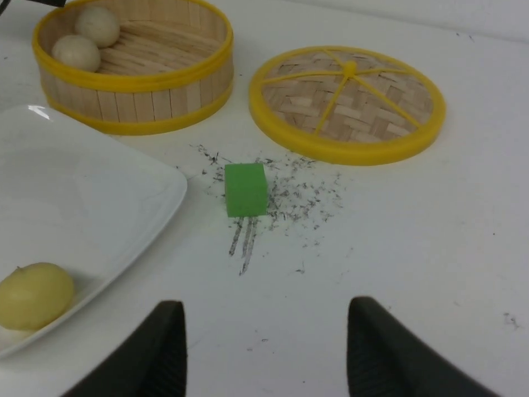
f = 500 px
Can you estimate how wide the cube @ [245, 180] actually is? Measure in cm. roughly 3.6 centimeters
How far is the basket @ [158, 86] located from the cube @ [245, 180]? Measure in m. roughly 0.144 meters
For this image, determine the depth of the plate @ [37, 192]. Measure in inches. roughly 18.1 inches
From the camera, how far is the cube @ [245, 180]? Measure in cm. roughly 43.8 centimeters
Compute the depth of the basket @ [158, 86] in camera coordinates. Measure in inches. roughly 19.7 inches
